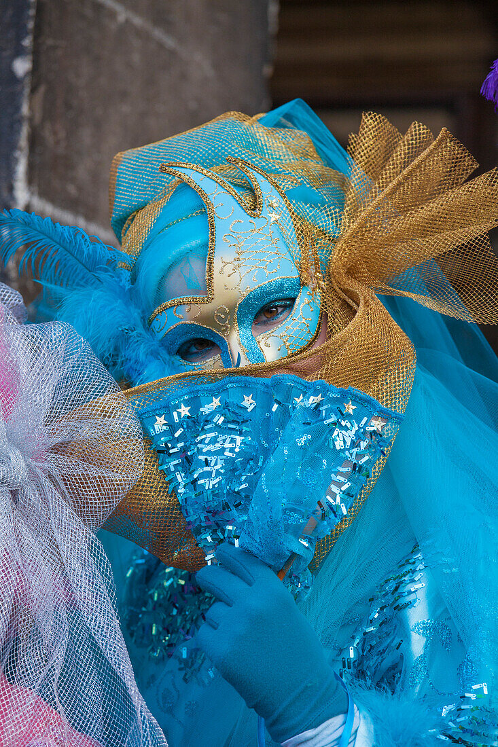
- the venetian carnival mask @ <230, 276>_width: 0.155 metres.
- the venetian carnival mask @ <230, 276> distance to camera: 0.885 metres.
